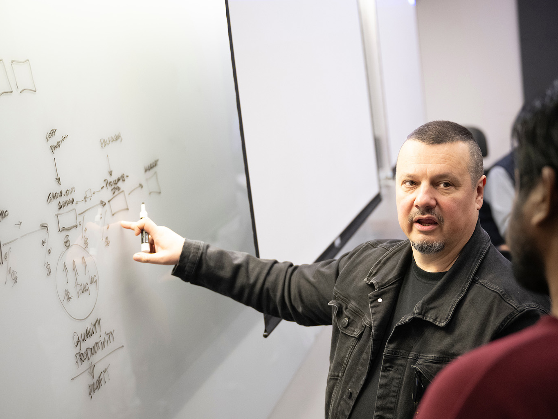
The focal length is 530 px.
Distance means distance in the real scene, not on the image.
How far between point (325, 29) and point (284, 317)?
146 cm

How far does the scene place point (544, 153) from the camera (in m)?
0.55

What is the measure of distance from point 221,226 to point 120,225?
43 centimetres

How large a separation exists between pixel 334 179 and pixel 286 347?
32.0 inches

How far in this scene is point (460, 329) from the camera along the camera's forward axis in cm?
108

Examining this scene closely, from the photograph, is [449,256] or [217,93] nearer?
[449,256]

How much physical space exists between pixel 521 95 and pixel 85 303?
549cm

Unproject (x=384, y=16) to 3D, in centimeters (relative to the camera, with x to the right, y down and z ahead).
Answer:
(72, -132, 359)

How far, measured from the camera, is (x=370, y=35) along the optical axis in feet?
10.6

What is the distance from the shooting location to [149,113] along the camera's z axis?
1.33 m

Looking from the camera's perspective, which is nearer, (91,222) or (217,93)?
(91,222)

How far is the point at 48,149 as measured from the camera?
104 cm

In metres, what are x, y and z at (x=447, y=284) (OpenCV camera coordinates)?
(0.36, 0.16, 1.13)

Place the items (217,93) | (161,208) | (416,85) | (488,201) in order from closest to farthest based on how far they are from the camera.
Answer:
(161,208) → (217,93) → (488,201) → (416,85)

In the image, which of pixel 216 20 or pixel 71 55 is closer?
pixel 71 55

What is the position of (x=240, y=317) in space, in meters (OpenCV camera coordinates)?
(-0.12, 0.35, 1.73)

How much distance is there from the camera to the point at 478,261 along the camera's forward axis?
1147 millimetres

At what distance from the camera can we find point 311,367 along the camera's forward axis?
233 centimetres

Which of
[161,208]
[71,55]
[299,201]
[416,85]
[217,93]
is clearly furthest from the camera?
[416,85]

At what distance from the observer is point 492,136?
226 inches

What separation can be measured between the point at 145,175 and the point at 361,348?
0.66 meters

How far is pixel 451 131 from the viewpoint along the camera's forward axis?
4.16 ft

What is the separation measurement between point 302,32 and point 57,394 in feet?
5.29
